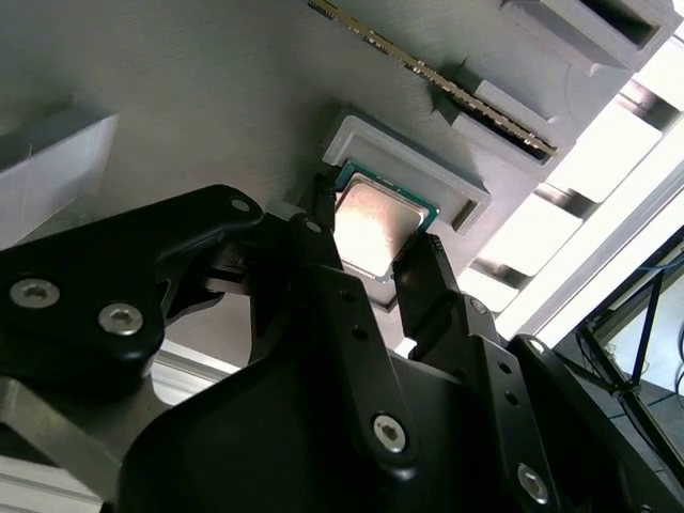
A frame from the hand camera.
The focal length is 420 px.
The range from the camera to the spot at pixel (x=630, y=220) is 0.17 meters.
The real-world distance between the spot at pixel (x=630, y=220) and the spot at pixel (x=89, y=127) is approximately 0.20 meters.
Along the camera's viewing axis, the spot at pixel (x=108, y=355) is 0.06 meters out.
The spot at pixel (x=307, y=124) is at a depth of 0.14 meters.
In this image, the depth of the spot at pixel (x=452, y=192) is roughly 0.15 meters.
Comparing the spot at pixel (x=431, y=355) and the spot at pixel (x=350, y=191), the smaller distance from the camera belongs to the spot at pixel (x=431, y=355).
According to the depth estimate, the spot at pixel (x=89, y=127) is 0.13 meters from the camera.
